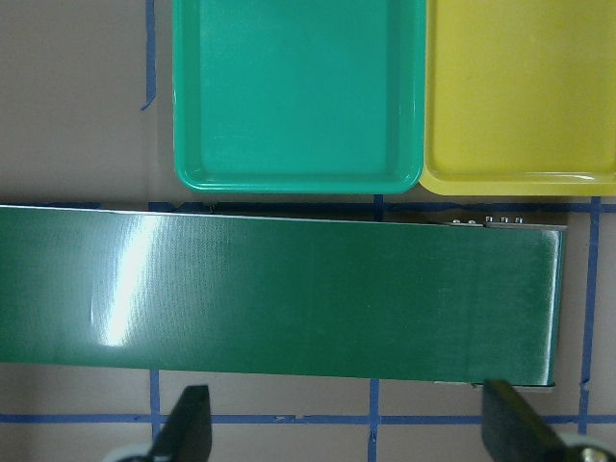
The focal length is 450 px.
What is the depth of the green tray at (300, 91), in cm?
44.6
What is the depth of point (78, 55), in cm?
47.0
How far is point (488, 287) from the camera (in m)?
0.42
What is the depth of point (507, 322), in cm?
42.2
